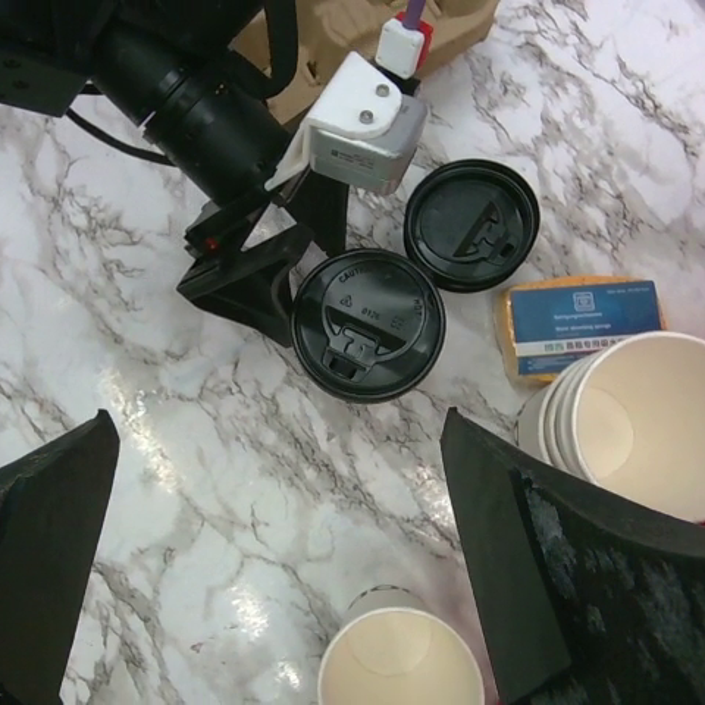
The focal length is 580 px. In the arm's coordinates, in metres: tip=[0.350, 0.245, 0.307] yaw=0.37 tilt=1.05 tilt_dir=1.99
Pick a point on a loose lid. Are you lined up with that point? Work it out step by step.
Loose lid: pixel (472, 223)
Spot straight below the gripper: (321, 449)
Error right in the picture ~ 0.112 m
Error up in the picture ~ 0.159 m
Picture right, in the arm's axes = (cos(yaw), sin(yaw)) = (cos(0.37), sin(0.37)) = (0.932, 0.362)
Picture up, in the arm's axes = (-sin(yaw), cos(yaw)) = (-0.362, 0.932)
Move = error right * picture right + error up * picture up = 0.112 * (0.932, 0.362) + 0.159 * (-0.362, 0.932) = (0.047, 0.189) m
New position = tip + move = (0.350, 0.245) + (0.047, 0.189) = (0.397, 0.434) m
Length of the move = sqrt(0.047**2 + 0.189**2) = 0.195 m
Lined up (within 0.02 m)? 0.195 >= 0.02, so no
